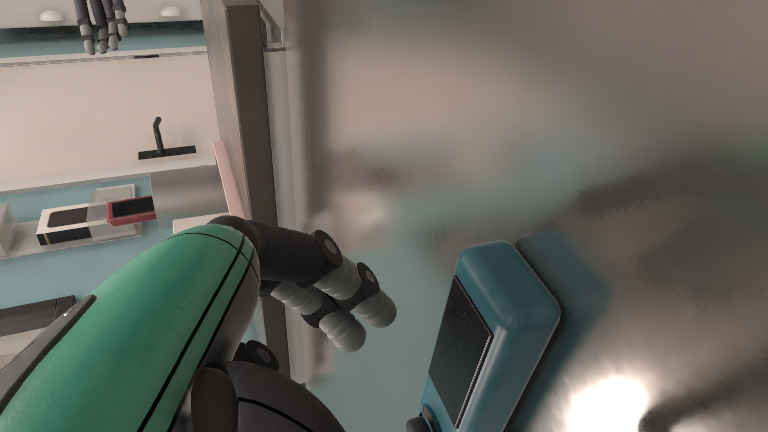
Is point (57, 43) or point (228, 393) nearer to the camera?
point (228, 393)

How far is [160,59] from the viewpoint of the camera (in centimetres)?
202.9

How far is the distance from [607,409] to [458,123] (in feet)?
0.362

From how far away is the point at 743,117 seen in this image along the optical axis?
3.75 inches

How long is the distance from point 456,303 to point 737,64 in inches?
4.14

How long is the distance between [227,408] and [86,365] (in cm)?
2.4

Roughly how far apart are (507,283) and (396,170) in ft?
0.406

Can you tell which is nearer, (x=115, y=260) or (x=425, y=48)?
(x=425, y=48)

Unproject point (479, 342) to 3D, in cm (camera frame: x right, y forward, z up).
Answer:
(3.0, 16.1, -4.0)

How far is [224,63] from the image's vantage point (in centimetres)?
56.8

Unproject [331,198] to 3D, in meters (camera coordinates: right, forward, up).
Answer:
(-0.043, 0.414, 0.014)

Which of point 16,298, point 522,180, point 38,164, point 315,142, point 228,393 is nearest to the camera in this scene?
point 228,393

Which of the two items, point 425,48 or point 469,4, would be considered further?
point 425,48

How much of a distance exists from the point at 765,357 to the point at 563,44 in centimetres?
8.6

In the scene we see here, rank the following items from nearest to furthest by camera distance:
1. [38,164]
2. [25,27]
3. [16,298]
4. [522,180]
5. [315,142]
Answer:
1. [522,180]
2. [315,142]
3. [16,298]
4. [38,164]
5. [25,27]

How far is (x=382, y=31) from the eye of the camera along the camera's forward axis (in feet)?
0.830

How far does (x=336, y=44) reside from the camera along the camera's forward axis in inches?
12.96

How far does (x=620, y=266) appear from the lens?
0.131 metres

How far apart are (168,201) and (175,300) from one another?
0.687 m

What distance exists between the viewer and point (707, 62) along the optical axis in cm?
10.0

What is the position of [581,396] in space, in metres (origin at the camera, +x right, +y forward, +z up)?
(0.060, 0.154, -0.055)

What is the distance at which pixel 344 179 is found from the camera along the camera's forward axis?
36.7cm

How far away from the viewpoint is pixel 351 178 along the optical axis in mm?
350
